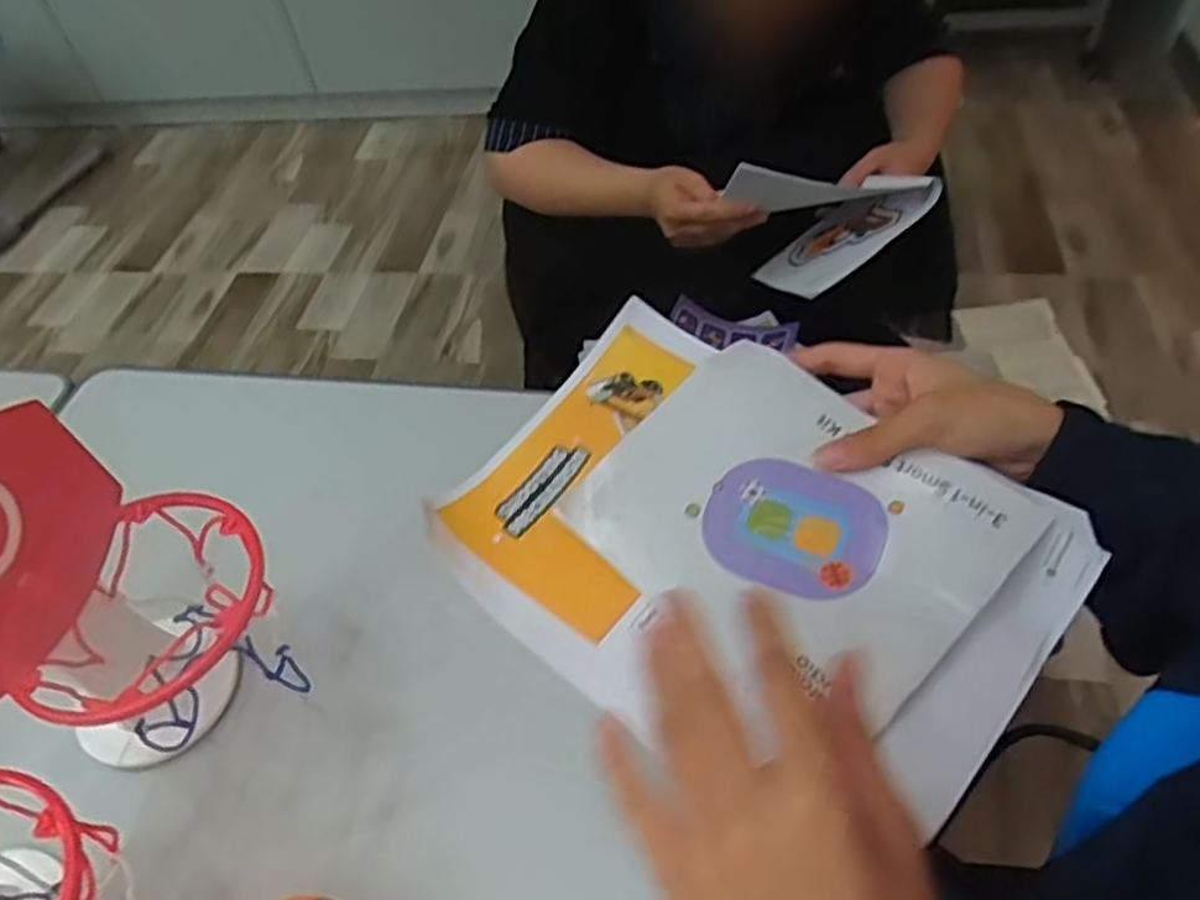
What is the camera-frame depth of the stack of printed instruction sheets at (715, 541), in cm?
43.8
